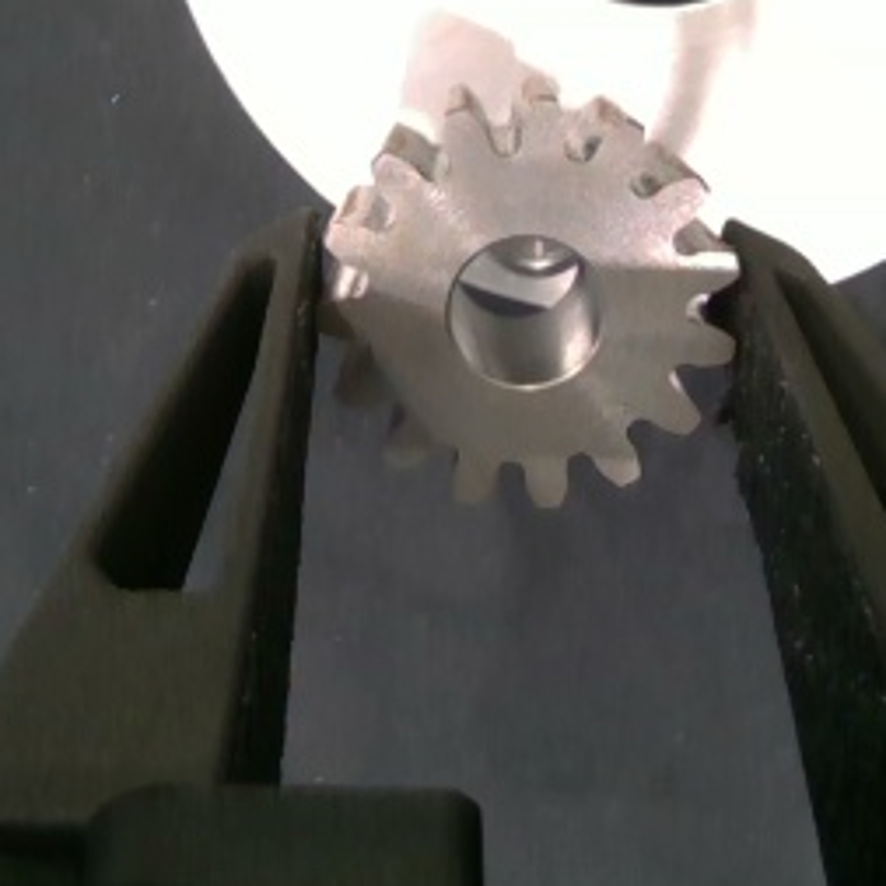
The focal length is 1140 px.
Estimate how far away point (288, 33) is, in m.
0.16
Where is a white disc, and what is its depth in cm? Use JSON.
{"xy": [852, 85], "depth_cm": 15.9}
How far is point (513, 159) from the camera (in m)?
0.10
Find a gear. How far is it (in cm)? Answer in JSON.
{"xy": [509, 239], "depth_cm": 10.9}
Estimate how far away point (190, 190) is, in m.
0.17
